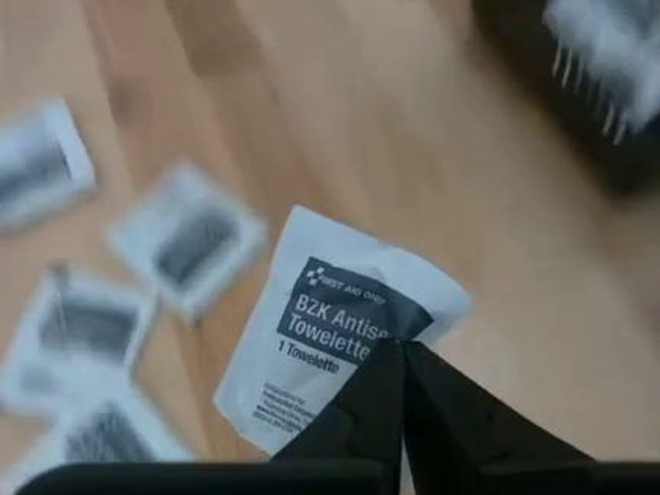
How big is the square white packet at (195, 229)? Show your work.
True span ≈ 4.8 cm
Edges: (146, 282), (227, 196)
Span in pixels = √((227 - 146)² + (282 - 196)²) = 118 px
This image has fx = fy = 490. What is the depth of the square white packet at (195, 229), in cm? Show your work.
Distance from the camera = focal length × true span / span in pixels = 490 × 4.8 / 118 = 19.9 cm
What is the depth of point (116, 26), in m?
0.250
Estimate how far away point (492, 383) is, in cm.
18.0
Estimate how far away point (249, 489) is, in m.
0.035
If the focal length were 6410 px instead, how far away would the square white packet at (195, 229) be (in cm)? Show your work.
Distance from the camera = focal length × true span / span in pixels = 6410 × 4.8 / 118 = 260.7 cm
